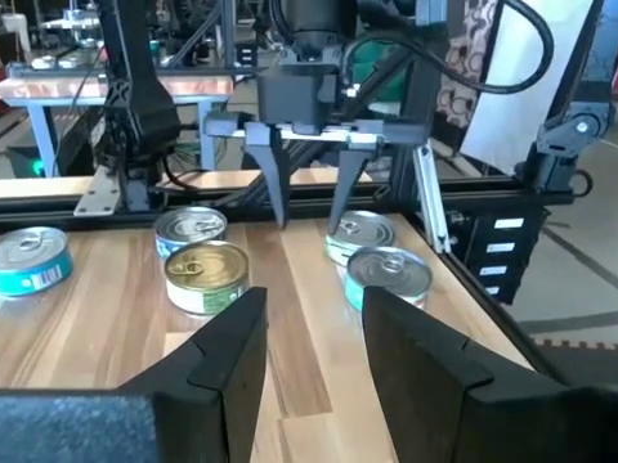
the surface at (179, 184) depth (from camera): 59 cm
the surface at (75, 344) distance from viewpoint: 35 cm
measured depth of the surface at (48, 270): 41 cm
spatial distance the surface at (75, 344) to the surface at (560, 157): 70 cm
